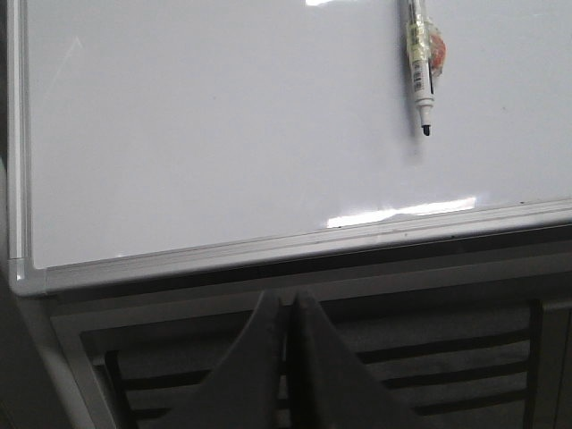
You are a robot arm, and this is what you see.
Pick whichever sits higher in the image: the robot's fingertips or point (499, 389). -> The robot's fingertips.
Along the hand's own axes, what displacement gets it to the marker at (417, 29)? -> 0.103m right, 0.073m up, 0.257m forward.
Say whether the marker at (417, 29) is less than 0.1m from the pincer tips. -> No.
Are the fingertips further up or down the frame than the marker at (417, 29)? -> Down.
